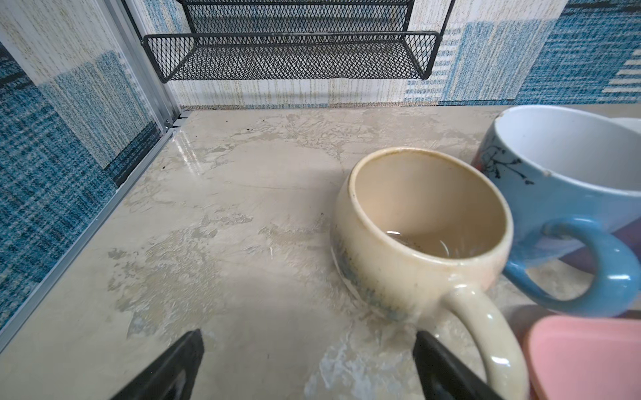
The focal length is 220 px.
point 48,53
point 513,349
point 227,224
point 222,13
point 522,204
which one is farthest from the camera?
point 222,13

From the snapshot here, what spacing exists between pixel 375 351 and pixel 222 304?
0.118 meters

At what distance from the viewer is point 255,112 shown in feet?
1.259

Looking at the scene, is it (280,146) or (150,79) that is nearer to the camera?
(280,146)

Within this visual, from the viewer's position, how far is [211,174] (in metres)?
0.283

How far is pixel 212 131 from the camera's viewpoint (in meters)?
0.351

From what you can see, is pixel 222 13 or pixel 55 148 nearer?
pixel 55 148

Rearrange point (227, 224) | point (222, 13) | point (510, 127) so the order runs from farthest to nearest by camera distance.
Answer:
1. point (222, 13)
2. point (227, 224)
3. point (510, 127)

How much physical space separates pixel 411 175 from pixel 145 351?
0.225 metres

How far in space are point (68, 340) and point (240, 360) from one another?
0.429 feet

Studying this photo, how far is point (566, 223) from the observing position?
11.7 cm

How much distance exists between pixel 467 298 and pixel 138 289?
23.3 centimetres

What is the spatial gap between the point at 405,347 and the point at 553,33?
484mm

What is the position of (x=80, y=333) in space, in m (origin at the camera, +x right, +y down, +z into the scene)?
(-0.170, 0.099, 0.168)

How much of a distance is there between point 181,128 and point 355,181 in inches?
13.08

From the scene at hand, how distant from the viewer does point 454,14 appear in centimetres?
32.9

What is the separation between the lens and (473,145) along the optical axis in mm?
300

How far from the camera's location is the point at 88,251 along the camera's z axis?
21.5 centimetres

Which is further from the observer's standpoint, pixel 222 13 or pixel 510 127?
pixel 222 13

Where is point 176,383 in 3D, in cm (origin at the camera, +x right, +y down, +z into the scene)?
(-4.7, 6.4, 8.1)

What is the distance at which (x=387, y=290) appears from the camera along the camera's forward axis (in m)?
0.116

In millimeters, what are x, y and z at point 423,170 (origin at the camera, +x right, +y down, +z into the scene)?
(84, -15, 162)

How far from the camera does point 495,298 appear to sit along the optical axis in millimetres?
175
